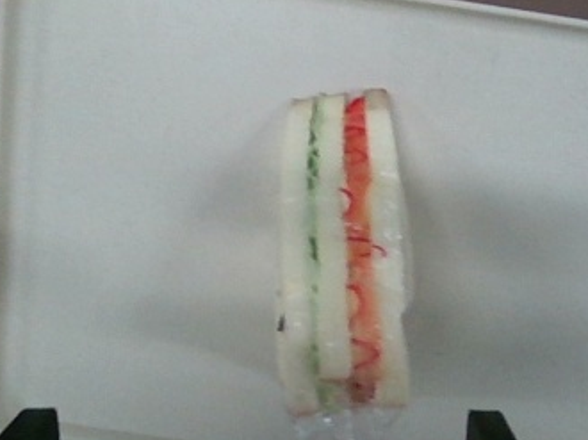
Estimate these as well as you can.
Work out how far the sandwich at pixel x=350, y=269 is from the camera's viewpoint.
Answer: 10.6 inches
How long is the sandwich at pixel x=350, y=269, as best you can tell?
Answer: 5.5 inches
Estimate how far from the lens the tray at pixel x=583, y=191 is.
Answer: 13.2 inches
